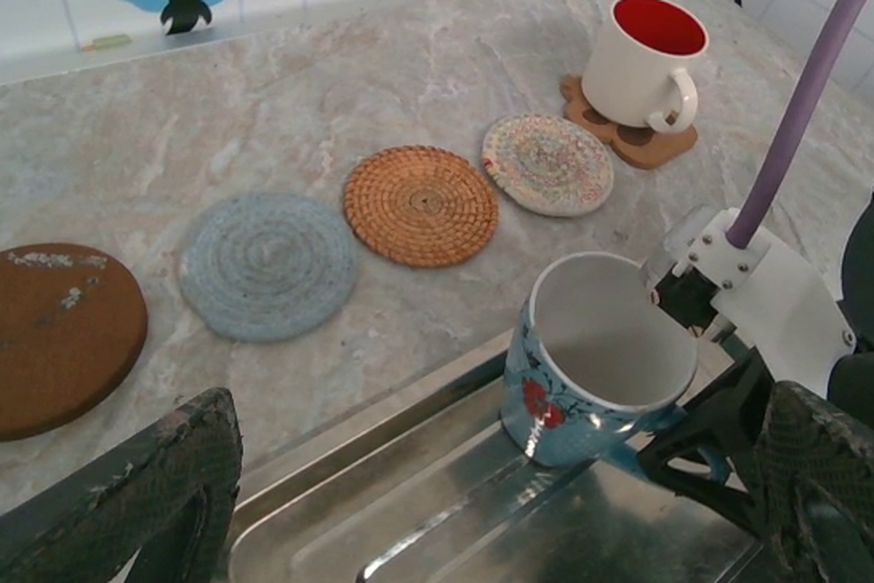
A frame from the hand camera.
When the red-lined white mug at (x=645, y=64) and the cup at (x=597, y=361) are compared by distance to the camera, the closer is the cup.
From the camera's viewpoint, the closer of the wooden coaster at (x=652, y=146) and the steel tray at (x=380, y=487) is the steel tray.
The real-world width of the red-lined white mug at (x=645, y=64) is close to 3.4 in.
